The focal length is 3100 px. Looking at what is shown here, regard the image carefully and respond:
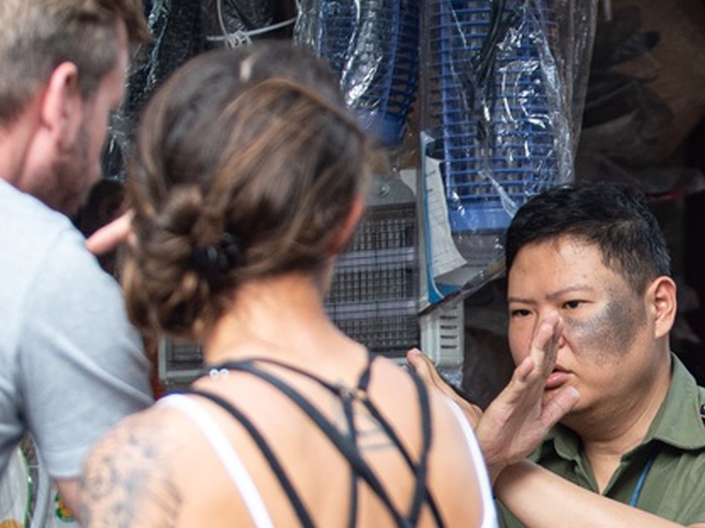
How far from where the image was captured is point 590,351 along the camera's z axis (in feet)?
16.5

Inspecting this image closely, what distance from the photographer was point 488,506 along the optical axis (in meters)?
3.25

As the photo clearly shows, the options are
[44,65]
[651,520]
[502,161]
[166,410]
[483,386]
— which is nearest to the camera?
[166,410]

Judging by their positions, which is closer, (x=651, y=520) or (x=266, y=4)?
(x=651, y=520)

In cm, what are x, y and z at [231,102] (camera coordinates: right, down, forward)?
(-12, -15, 296)

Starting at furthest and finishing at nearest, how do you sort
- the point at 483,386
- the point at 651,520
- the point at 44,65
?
the point at 483,386
the point at 651,520
the point at 44,65

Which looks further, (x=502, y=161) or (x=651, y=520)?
(x=502, y=161)

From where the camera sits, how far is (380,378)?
313cm

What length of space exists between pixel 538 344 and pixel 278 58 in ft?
4.59

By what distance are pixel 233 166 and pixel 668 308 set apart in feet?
7.91

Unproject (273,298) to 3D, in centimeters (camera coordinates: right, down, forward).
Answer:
(-8, 3, 304)

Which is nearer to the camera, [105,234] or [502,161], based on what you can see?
[105,234]

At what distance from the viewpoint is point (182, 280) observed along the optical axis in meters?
2.98

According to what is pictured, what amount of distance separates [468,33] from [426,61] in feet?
0.59

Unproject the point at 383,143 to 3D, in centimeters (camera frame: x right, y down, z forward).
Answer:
(6, -23, 590)

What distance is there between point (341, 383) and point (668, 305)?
7.34ft

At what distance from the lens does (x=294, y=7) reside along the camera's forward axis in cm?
612

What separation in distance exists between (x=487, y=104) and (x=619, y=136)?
7.55 ft

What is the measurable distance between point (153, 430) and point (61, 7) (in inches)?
28.8

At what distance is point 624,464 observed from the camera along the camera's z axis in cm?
510

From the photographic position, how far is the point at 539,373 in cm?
442

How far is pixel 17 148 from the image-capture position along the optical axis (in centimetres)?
344

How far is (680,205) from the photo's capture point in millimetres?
9157
